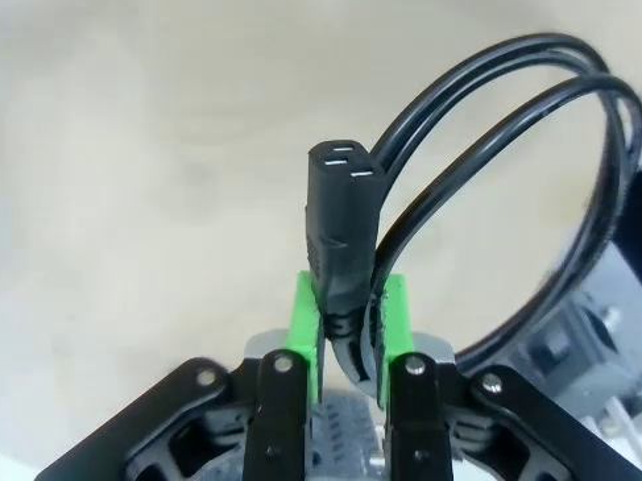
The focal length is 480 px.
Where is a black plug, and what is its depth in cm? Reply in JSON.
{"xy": [346, 194], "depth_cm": 11.1}
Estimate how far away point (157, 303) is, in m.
0.35
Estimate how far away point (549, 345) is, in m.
1.59
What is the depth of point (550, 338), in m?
1.60
